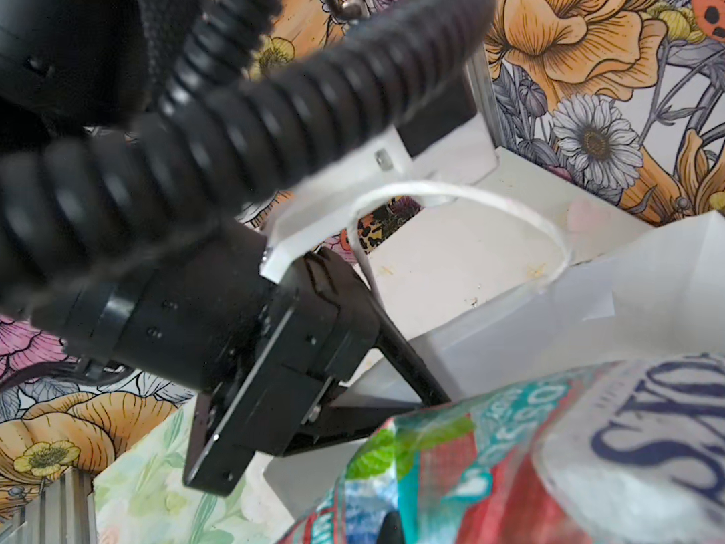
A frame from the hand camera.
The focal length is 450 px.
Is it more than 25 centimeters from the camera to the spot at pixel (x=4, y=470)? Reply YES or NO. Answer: YES
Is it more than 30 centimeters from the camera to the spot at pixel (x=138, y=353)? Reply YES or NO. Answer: NO
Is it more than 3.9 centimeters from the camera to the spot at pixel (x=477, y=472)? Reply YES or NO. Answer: YES
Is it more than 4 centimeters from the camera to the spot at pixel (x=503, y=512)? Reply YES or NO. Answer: YES
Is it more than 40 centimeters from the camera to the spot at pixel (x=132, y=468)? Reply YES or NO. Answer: YES
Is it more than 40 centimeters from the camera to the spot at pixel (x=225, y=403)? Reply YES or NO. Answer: NO
